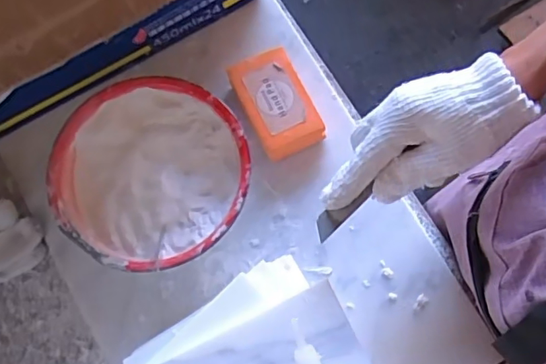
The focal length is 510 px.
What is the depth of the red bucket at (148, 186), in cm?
46.4
